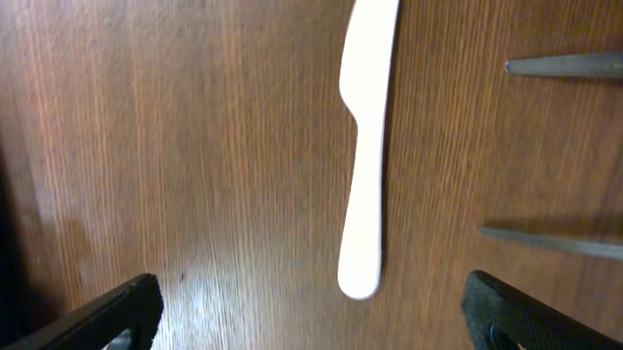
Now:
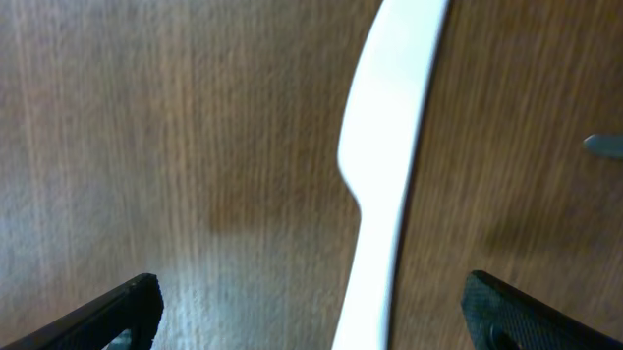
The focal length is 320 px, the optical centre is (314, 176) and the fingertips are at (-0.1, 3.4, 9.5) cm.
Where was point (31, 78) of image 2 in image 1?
[139, 50]
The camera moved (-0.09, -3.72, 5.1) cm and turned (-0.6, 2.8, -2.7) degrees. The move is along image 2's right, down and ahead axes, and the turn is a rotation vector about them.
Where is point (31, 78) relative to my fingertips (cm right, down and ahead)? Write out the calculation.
In image 1: (139, 50)
Lens distortion: small
Without the rotation = (139, 50) rotated by (0.6, -2.8, 2.7) degrees = (124, 34)
Disparity in x = 124 - 31 = 93 px
Pixels from centre = 124 - 314 = -190 px
Depth = (focal length * move right - pixels from centre * move ahead) / disparity = (320 * (-0.09) - (-190) * 5.1) / 93 = (-28.8 - (-969)) / 93 = 940.2 / 93 = 10.1 cm
Right of the camera = (x - centre x) * depth / focal length = (31 - 314) * 10.1 / 320 = -8.9 cm
Down from the camera = (y - centre y) * depth / focal length = (78 - 176) * 10.1 / 320 = -3.1 cm
Offset = (right, down, depth) - fingertips = (-8.9, -3.1, 10.1) - (-0.1, 3.4, 9.5) = (-8.8, -6.5, 0.6) cm
Between the fingers? no
